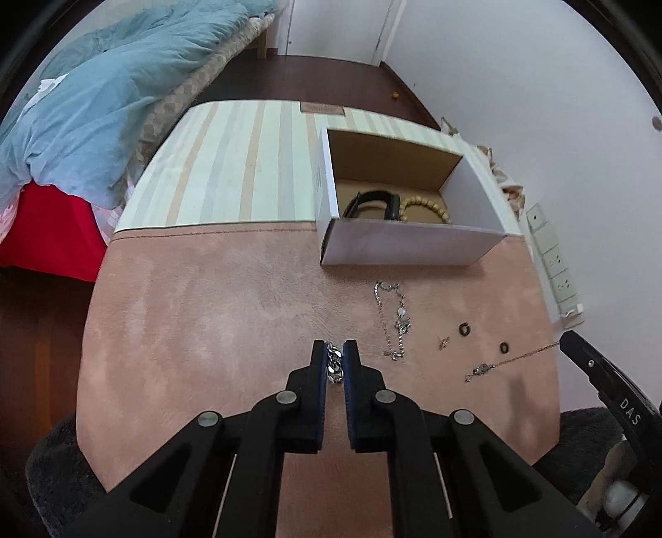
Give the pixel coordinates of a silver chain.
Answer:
(393, 319)

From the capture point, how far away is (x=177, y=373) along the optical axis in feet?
0.552

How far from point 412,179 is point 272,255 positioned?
0.649ft

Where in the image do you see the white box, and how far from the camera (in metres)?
[397,244], 0.208 metres

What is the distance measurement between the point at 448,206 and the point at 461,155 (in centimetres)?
7.1

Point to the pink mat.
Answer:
(215, 315)

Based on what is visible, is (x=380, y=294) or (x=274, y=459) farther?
(x=380, y=294)

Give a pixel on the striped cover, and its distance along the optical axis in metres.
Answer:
(232, 166), 0.268 metres

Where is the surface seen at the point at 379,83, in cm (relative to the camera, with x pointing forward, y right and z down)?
(150.7, 36.3, -152.7)

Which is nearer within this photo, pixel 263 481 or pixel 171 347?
pixel 263 481

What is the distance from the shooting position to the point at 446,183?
293mm

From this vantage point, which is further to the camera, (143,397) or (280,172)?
(280,172)

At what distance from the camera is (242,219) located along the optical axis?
0.239 m

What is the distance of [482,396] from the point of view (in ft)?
0.679

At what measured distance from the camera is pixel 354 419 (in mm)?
67

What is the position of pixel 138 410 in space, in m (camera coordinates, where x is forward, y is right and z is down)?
(0.145, -0.162, 0.108)

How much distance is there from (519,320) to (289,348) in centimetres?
27.7

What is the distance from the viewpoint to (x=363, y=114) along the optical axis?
373 millimetres

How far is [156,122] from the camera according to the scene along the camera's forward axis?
32.1 centimetres

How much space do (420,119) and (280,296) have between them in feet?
5.394

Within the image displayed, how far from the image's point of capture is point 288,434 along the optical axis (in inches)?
2.37

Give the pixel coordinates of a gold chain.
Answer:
(509, 361)
